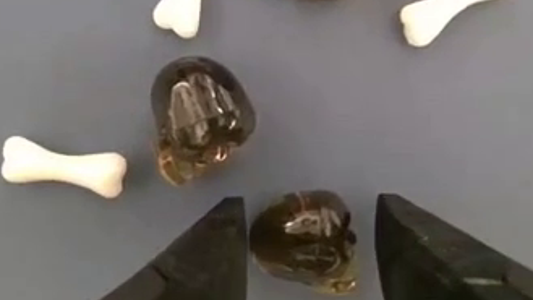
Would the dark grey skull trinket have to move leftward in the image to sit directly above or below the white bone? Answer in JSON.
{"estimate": "yes"}
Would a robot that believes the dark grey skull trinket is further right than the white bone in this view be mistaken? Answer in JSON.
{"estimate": "no"}
